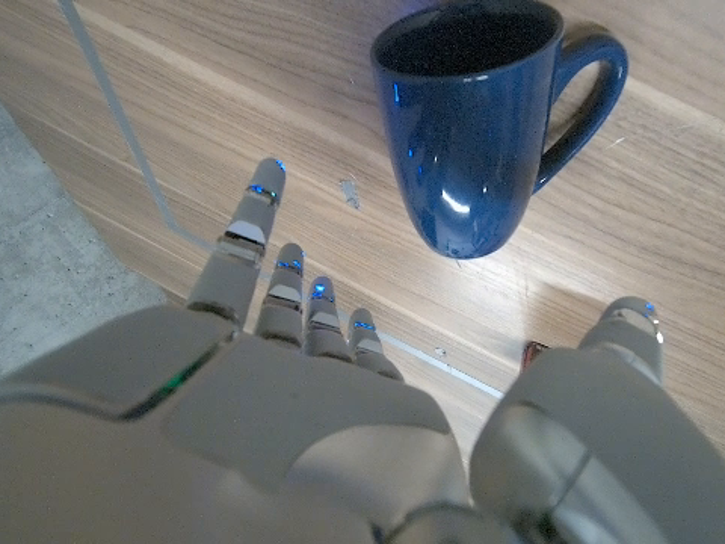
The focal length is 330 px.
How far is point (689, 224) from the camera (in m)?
0.206
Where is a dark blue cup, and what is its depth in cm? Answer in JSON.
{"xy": [488, 160], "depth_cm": 15.1}
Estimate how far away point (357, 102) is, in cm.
23.7
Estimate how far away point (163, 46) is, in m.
0.270
